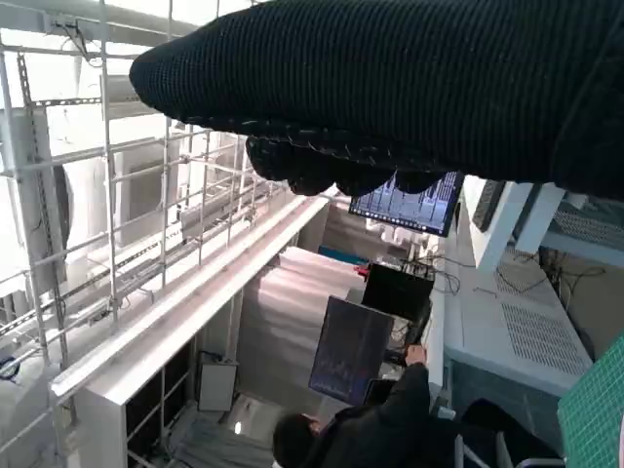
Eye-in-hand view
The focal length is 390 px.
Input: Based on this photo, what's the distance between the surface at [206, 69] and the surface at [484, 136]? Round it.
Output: Estimated: 5 cm.
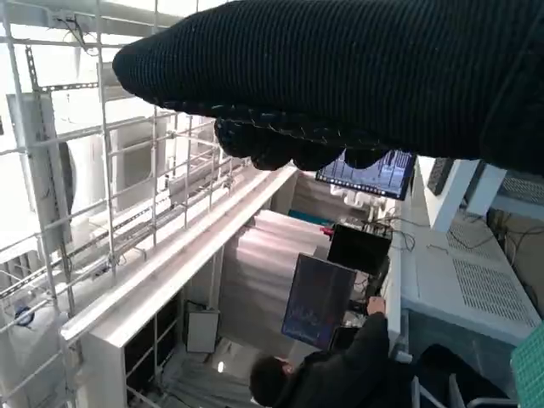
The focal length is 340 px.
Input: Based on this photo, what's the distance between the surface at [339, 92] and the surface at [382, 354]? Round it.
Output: Estimated: 123 cm.
